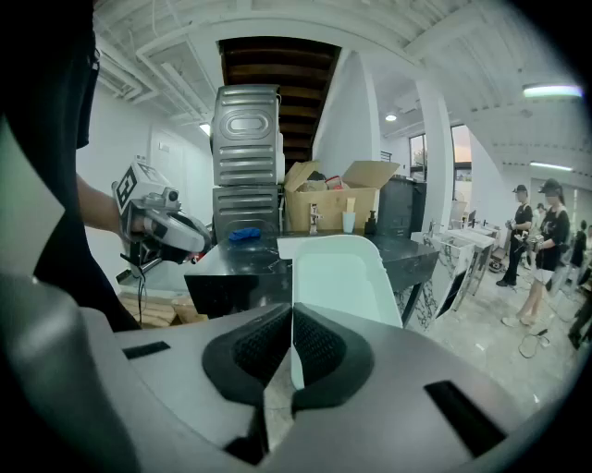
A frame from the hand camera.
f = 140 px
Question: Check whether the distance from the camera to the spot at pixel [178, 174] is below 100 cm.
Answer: nope

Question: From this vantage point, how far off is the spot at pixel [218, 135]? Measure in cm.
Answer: 80.2

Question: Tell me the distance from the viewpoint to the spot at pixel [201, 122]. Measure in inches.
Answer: 70.9

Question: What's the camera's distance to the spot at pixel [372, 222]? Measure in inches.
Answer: 30.1

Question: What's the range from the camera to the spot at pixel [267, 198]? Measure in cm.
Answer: 100.3

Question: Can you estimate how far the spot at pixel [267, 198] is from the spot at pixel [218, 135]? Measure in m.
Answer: 0.596

